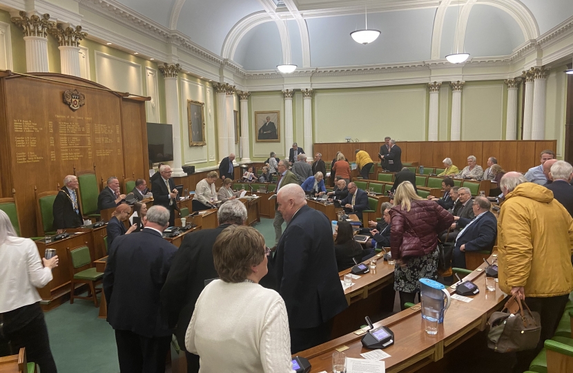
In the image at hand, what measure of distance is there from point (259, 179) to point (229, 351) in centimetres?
1270

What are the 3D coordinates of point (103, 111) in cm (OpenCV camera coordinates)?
(-402, -164, 886)

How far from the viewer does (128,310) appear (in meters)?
3.13

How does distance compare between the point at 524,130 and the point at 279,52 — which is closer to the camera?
the point at 524,130

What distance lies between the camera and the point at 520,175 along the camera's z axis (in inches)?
143

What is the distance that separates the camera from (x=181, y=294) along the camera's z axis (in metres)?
2.86

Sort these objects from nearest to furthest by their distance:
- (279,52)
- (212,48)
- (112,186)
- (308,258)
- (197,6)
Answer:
(308,258) < (112,186) < (197,6) < (212,48) < (279,52)

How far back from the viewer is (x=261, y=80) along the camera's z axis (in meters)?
18.6

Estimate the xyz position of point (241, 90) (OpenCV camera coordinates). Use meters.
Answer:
(-2.05, -4.34, 18.33)

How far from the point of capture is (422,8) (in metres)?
15.6

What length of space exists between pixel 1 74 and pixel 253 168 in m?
10.2

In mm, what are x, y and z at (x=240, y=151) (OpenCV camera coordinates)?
(-2112, -1604, 18578)

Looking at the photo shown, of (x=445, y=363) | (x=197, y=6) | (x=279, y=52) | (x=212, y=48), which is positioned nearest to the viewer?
(x=445, y=363)

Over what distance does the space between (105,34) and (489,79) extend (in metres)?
14.5

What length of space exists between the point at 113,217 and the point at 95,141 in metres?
3.79

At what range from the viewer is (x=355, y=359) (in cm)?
251

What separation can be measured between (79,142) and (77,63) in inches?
65.7

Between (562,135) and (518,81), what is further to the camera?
(518,81)

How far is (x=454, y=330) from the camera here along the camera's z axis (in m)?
2.91

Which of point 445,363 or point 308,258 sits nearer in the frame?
point 308,258

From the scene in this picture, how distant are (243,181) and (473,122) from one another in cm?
1026

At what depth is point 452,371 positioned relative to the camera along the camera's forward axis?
3.71 metres

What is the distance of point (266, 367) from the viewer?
159cm
